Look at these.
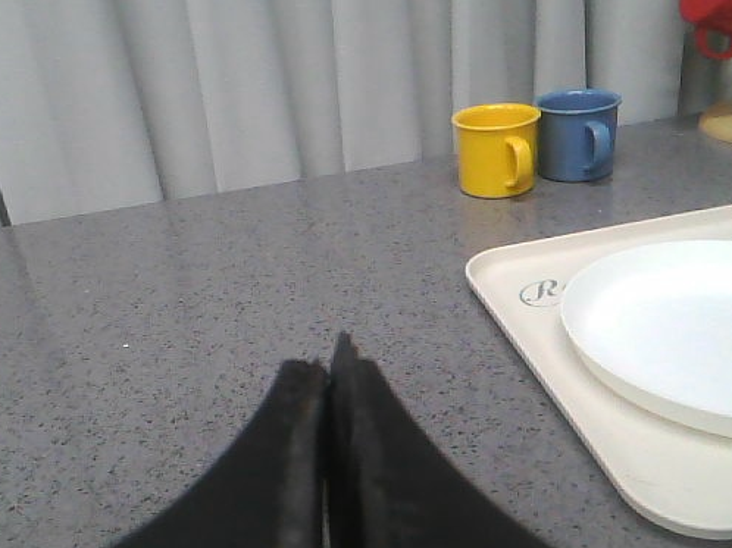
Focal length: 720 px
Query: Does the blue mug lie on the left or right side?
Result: Right
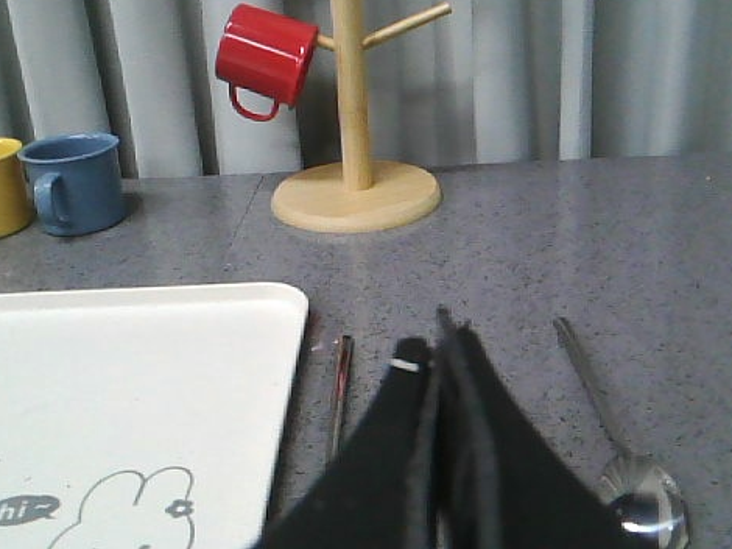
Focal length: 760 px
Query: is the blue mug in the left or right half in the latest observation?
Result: Left
